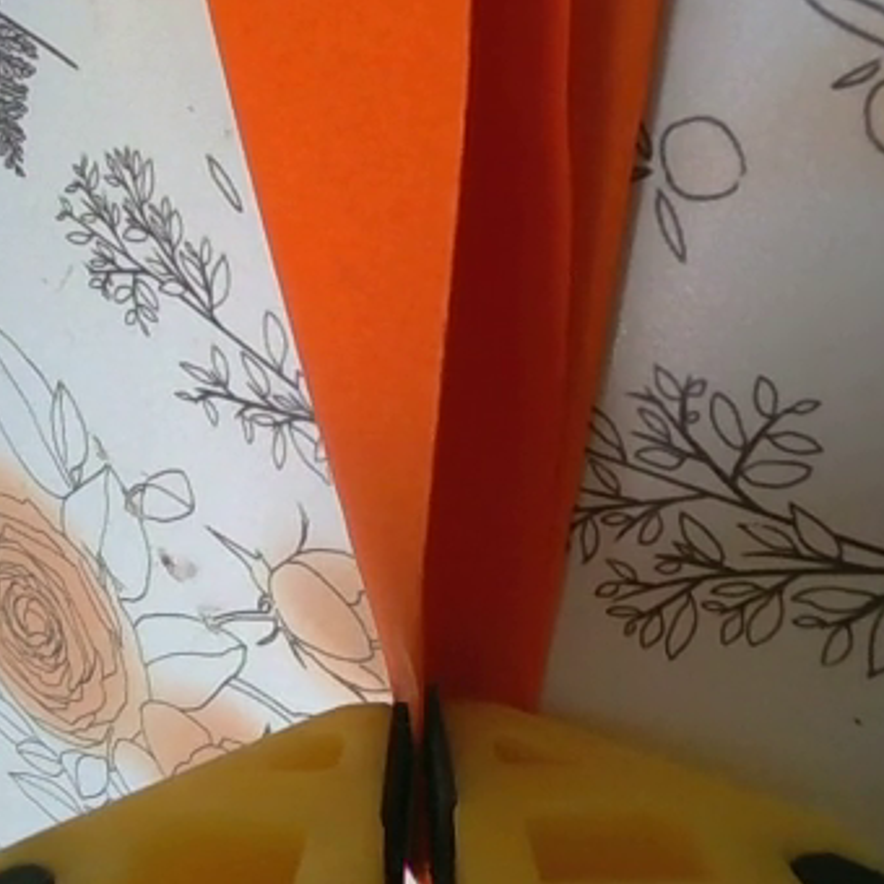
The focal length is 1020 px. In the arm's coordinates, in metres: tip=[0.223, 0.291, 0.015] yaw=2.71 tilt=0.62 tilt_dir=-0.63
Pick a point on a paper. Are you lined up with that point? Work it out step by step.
Paper: at (373, 178)
Spot straight below the gripper: (446, 716)
Error right in the picture ≈ -0.003 m
Error up in the picture ≈ 0.052 m
Picture right, in the arm's axes = (cos(yaw), sin(yaw)) = (cos(2.71), sin(2.71)) = (-0.908, 0.418)
Picture up, in the arm's axes = (-sin(yaw), cos(yaw)) = (-0.418, -0.908)
Move = error right * picture right + error up * picture up = -0.003 * (-0.908, 0.418) + 0.052 * (-0.418, -0.908) = (-0.019, -0.048) m
Target = tip + move = (0.223, 0.291) + (-0.019, -0.048) = (0.204, 0.243) m
Distance to move = sqrt((-0.019)^2 + (-0.048)^2) = 0.052 m
Lined up (within 0.02 m)? 0.052 >= 0.02, so no
